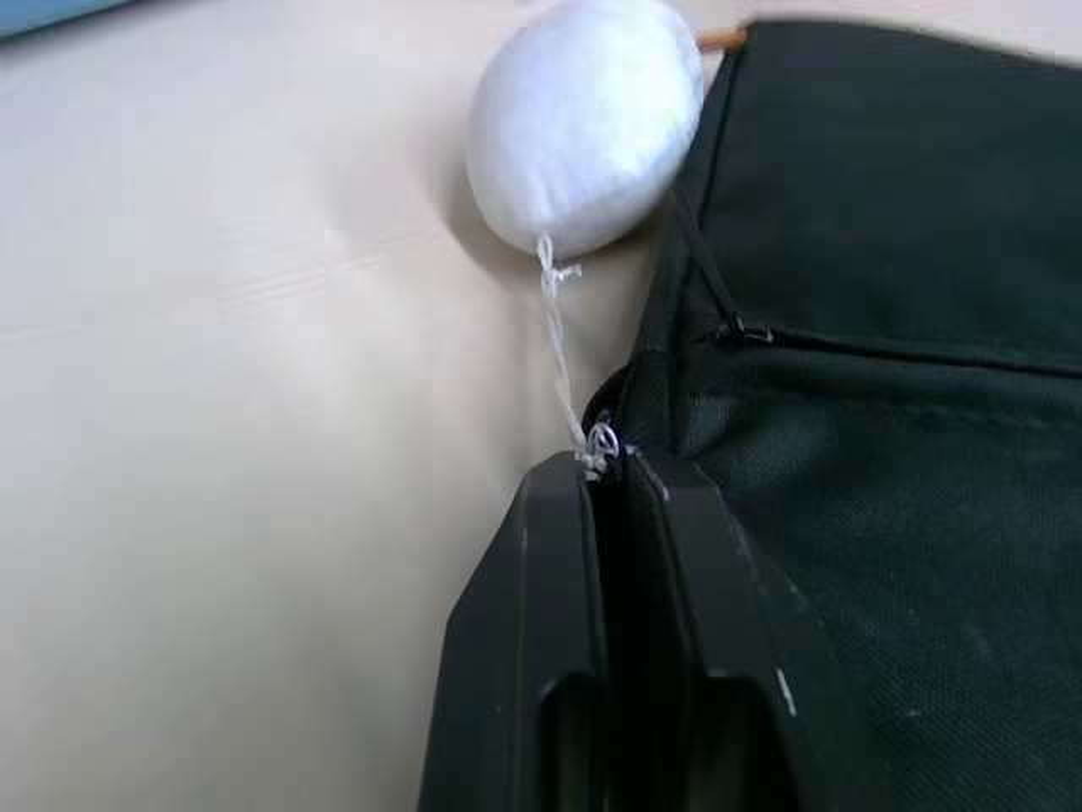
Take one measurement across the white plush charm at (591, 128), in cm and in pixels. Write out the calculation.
Real size ≈ 4.8 cm
Edge pixels: (470, 128), (694, 128)
Size in the image = 694 − 470 = 224 px
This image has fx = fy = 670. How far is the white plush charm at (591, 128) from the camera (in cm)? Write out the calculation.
Depth = focal length × real size / size in the image = 670 × 4.8 / 224 = 14.4 cm
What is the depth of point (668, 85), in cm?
13.8
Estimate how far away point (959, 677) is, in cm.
8.6
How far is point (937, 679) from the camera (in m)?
0.085
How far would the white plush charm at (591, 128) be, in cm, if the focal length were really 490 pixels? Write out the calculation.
Depth = focal length × real size / size in the image = 490 × 4.8 / 224 = 10.5 cm
